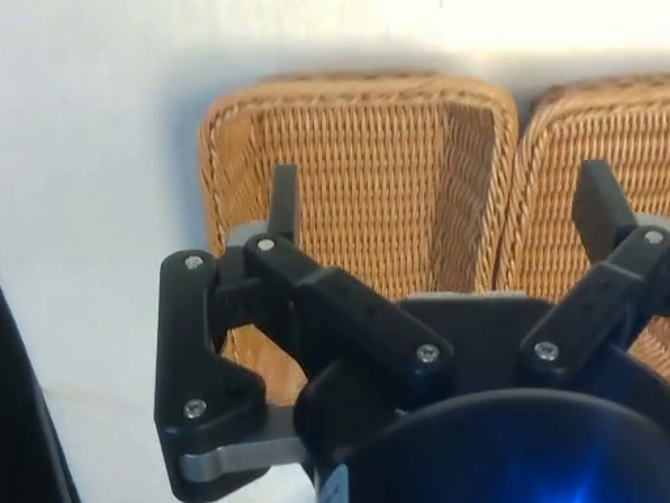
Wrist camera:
real distance the surface at (104, 181) to the surface at (257, 339): 17.6 centimeters
deeper of the surface at (200, 54) and the surface at (257, 339): the surface at (257, 339)
the surface at (389, 121) observed depth: 54.6 centimeters
sensor-to-surface at (104, 181) distance: 56.9 centimeters
estimated 3D distance, the surface at (132, 215) to the surface at (630, 169): 36.5 centimeters
farthest of the surface at (90, 381) and the surface at (630, 169): the surface at (90, 381)
camera-to-surface at (132, 215) distance: 59.1 centimeters
3D dist the surface at (389, 121) to the surface at (200, 54): 13.1 centimeters
